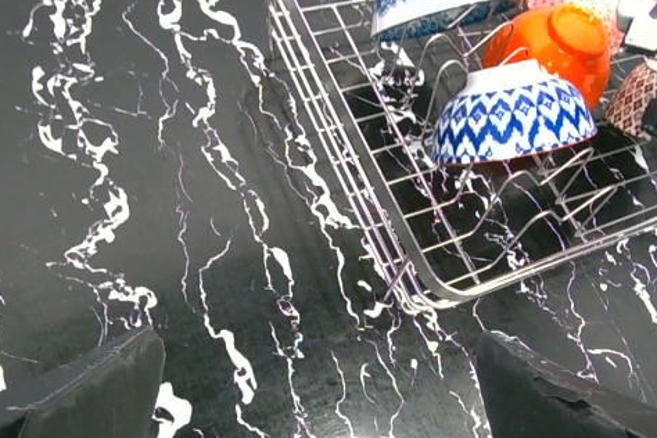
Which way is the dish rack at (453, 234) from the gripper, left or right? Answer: right
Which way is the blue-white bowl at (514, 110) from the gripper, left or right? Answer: right
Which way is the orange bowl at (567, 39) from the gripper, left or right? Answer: right
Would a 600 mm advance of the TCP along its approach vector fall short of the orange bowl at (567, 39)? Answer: No.
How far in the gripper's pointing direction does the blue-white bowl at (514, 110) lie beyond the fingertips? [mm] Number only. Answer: 225
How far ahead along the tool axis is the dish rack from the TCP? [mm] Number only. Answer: 229
